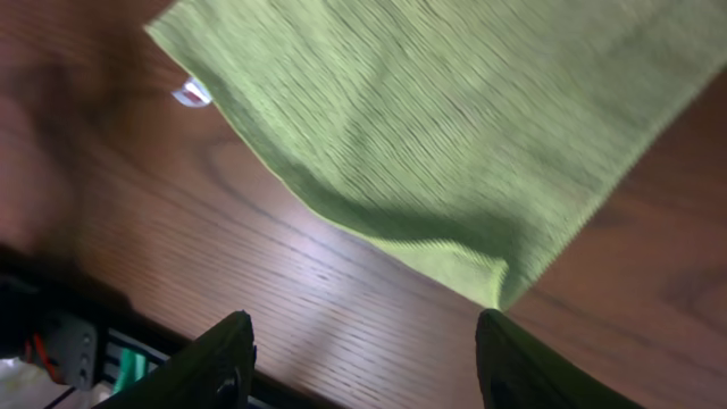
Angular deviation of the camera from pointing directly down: 18 deg
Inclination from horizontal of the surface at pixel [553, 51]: 0 deg
